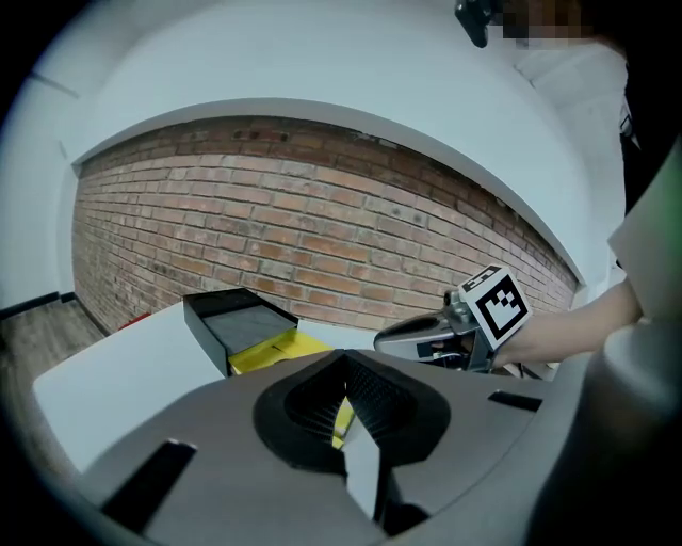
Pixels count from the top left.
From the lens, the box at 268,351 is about 0.337 m away.
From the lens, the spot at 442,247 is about 0.562 m away.
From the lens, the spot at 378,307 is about 0.575 m away.
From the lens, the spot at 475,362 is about 0.136 m away.
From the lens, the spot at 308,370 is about 0.079 m away.
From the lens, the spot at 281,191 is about 0.486 m away.
